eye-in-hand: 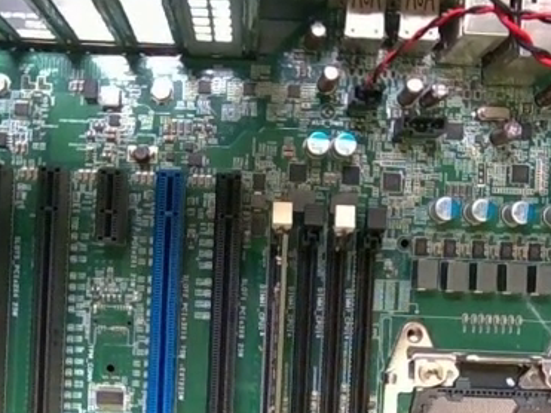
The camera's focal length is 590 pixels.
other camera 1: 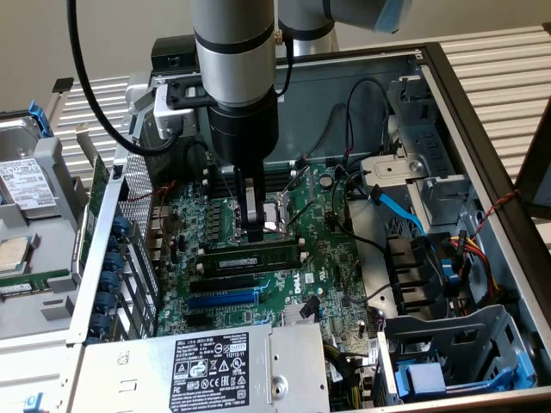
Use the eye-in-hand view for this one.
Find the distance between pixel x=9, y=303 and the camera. approximately 200 mm
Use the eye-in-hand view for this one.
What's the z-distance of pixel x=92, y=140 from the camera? approximately 209 mm
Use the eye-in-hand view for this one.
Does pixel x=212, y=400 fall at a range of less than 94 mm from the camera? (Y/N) N
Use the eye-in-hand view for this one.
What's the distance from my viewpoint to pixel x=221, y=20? approximately 186 mm
